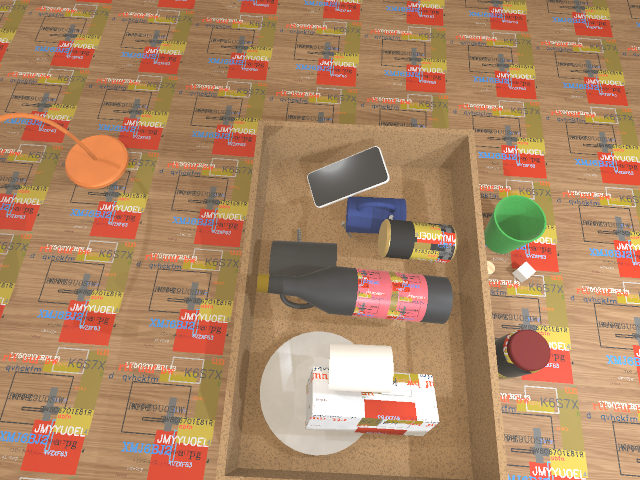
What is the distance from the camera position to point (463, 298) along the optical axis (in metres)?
0.81

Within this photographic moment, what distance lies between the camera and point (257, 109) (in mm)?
991

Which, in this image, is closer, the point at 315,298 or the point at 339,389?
the point at 339,389

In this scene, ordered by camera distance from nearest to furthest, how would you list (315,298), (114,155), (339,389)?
(339,389)
(315,298)
(114,155)

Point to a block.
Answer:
(523, 272)

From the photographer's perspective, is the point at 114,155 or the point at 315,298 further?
the point at 114,155

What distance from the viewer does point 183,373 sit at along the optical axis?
778mm

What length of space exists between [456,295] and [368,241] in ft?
0.63

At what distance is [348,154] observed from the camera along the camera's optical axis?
907 mm

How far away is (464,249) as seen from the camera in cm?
81.7

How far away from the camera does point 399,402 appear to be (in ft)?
2.20

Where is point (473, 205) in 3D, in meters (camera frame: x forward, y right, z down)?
(0.779, 0.266, -0.060)

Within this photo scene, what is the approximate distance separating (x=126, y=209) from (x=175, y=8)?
549 mm

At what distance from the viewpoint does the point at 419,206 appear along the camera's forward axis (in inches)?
35.52

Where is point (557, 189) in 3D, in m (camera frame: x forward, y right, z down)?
(0.924, 0.488, -0.104)

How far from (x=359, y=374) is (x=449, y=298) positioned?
189 millimetres

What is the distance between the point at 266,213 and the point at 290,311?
204 mm

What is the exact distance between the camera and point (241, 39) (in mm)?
1068

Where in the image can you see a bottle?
(367, 293)
